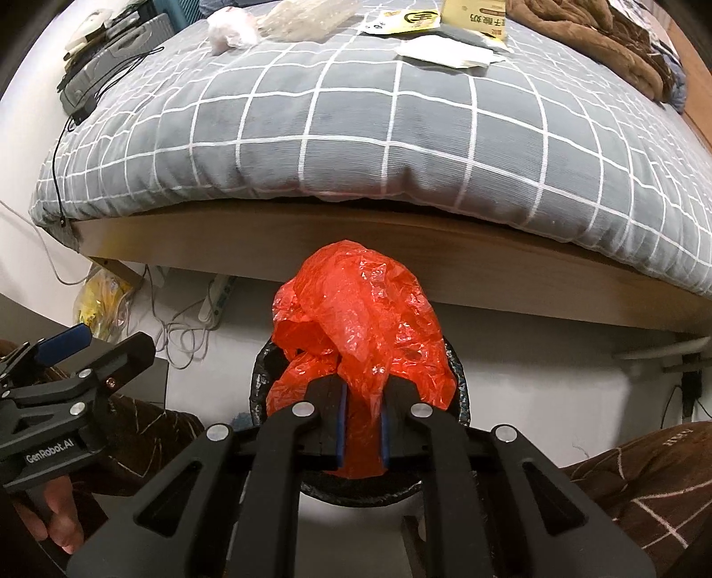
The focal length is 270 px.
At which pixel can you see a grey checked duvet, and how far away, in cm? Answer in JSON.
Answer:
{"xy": [356, 124], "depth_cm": 13.9}

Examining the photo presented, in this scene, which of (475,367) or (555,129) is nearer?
(555,129)

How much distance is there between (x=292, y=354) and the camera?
10.8 cm

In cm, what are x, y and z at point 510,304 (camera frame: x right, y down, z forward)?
(19.4, 1.9, 32.2)

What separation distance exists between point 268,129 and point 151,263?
430mm

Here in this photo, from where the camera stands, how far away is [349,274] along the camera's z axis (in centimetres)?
10.3

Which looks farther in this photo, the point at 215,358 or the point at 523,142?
the point at 215,358

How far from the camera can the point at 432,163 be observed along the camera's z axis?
0.141m

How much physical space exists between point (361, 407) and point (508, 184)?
14.4cm

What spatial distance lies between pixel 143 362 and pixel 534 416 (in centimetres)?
71.0

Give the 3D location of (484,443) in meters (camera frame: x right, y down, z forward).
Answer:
(0.034, 0.043, 0.063)

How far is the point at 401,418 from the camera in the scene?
7.0 cm

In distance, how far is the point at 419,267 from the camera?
0.902 ft

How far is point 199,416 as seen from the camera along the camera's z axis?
549 millimetres

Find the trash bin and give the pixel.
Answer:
[453, 369]

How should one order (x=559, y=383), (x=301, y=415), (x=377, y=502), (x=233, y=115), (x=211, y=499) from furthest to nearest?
(x=559, y=383) > (x=377, y=502) > (x=233, y=115) > (x=301, y=415) > (x=211, y=499)

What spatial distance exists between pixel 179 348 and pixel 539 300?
2.631 ft

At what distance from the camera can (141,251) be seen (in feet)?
1.157

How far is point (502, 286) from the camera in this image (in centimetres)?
27.9
